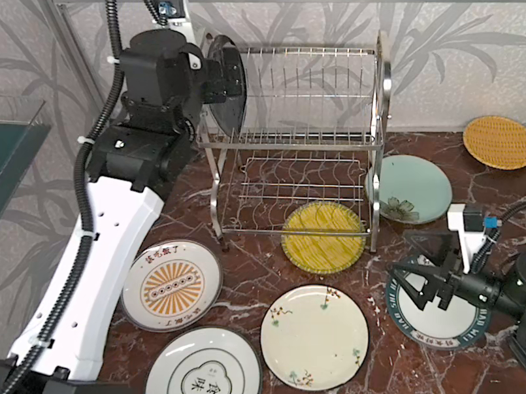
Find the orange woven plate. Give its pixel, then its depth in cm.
(493, 140), 123.1 cm
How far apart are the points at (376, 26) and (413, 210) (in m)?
0.42
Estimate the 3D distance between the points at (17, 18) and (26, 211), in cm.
36.8
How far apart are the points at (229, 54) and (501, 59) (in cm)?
75.4
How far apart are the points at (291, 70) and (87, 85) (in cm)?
47.4
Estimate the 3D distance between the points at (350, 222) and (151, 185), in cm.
63.1
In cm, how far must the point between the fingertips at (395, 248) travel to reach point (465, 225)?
12.0
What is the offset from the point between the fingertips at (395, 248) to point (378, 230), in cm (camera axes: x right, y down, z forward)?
-0.1, -0.1, 22.4
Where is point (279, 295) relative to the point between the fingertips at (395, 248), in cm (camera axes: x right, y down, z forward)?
-19.5, 12.3, 20.4
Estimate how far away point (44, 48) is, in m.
1.00
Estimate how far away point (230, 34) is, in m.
1.07
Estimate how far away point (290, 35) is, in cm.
107.7
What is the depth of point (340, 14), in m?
1.04
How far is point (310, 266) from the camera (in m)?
0.98
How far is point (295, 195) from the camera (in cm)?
112.8
